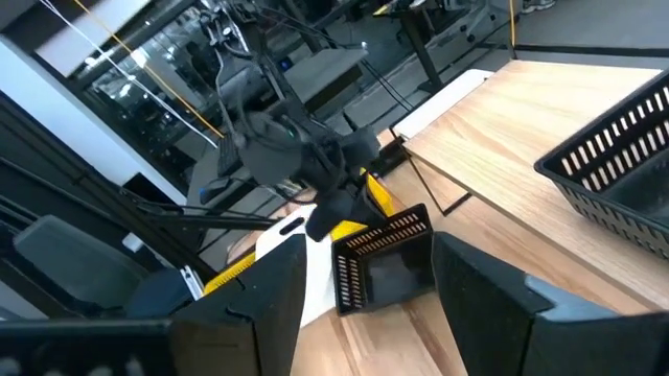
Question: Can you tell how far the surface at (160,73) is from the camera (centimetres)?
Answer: Close to 333.5 centimetres.

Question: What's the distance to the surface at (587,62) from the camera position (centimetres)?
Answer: 202.7 centimetres or so.

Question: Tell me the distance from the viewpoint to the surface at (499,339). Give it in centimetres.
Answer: It's about 6.9 centimetres away.

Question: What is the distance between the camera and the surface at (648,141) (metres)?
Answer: Approximately 0.267 metres.

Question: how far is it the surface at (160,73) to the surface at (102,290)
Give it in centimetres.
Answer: Roughly 241.7 centimetres in a straight line.

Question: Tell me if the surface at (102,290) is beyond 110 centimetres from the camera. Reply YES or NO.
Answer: YES

